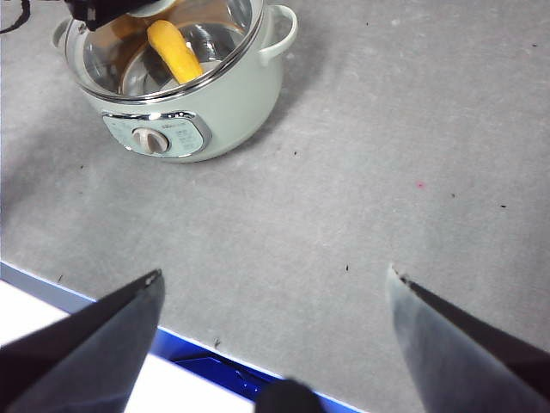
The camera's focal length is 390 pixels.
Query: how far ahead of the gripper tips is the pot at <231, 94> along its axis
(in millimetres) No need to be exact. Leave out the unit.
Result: 334
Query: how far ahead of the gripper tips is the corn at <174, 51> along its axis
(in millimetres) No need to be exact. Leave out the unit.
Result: 412
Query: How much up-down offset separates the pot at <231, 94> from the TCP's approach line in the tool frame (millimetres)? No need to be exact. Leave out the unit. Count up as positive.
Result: 32
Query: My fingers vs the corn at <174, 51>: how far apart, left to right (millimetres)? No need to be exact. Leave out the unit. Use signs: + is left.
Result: 133
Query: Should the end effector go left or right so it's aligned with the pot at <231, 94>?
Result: left
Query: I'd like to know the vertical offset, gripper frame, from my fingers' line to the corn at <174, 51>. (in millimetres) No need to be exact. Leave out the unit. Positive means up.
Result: 75
